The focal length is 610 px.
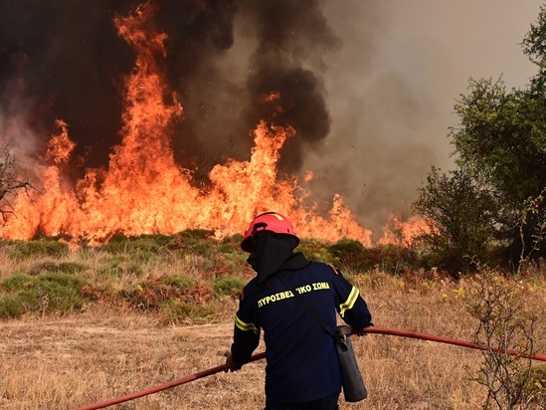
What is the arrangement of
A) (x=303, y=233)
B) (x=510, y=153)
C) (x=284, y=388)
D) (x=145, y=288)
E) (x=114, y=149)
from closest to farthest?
(x=284, y=388), (x=145, y=288), (x=510, y=153), (x=303, y=233), (x=114, y=149)

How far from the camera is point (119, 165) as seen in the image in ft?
125

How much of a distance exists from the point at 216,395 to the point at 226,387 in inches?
14.7

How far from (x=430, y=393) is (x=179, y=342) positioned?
177 inches

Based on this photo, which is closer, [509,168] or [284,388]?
[284,388]

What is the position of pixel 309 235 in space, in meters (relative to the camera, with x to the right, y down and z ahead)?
(1.74, 1.47, 30.07)

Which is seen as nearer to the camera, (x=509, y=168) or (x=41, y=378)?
(x=41, y=378)

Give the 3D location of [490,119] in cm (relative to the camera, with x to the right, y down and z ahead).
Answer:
(598, -236, 1747)

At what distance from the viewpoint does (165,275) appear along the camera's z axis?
16.4m

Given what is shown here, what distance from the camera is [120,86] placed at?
43883 mm

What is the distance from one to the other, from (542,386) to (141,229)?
2913 centimetres

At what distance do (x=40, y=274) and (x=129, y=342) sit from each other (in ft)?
25.5

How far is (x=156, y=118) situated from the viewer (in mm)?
41266

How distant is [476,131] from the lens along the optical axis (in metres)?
18.0

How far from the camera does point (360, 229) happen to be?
30907mm

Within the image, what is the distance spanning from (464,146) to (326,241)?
10297 mm

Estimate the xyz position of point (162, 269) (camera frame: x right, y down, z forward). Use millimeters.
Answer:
(-3278, 1890, 17958)

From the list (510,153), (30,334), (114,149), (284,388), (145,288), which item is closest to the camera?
(284,388)

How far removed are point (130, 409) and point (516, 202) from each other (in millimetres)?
14061

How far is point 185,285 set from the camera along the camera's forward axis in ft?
48.0

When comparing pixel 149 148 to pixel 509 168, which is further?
pixel 149 148

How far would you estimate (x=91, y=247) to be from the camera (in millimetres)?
25288

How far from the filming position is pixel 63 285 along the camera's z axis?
14.7 m
